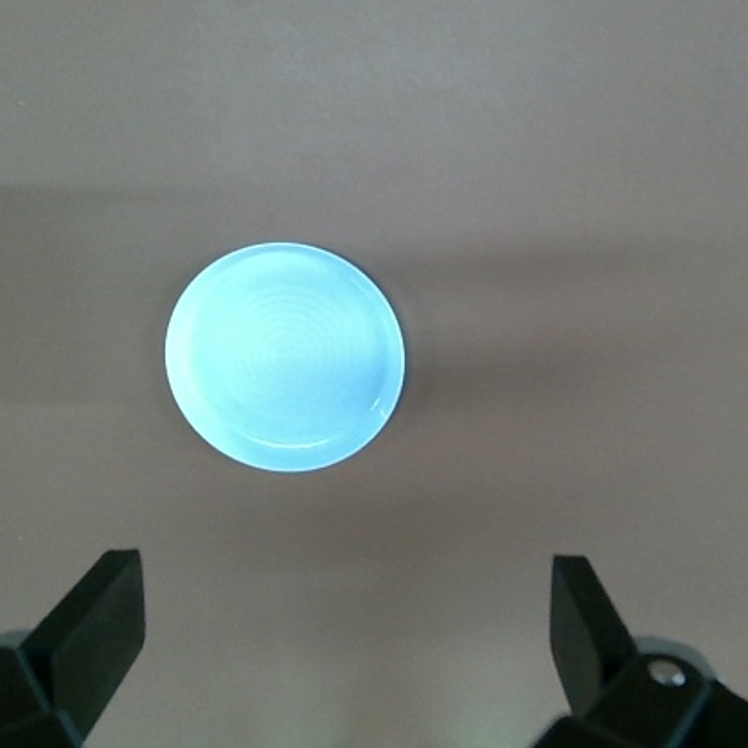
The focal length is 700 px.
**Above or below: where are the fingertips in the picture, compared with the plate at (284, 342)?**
below

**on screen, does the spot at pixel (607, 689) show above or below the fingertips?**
below

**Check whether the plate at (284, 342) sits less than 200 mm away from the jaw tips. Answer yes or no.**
no

